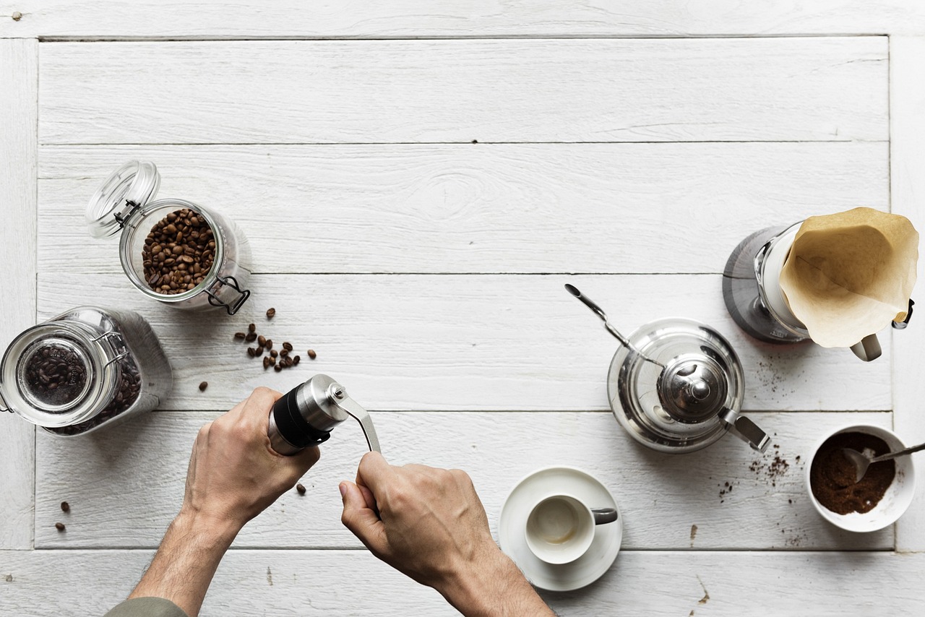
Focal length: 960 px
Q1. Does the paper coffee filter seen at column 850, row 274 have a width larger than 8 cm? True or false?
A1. True

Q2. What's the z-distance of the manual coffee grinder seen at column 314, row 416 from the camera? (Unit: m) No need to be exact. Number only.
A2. 0.88

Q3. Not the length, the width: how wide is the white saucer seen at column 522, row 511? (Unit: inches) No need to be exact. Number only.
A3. 6

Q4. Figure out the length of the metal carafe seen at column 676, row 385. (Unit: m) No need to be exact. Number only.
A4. 0.28

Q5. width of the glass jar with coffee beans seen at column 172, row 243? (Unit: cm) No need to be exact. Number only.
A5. 11

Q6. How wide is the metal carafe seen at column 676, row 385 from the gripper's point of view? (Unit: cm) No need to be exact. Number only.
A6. 15

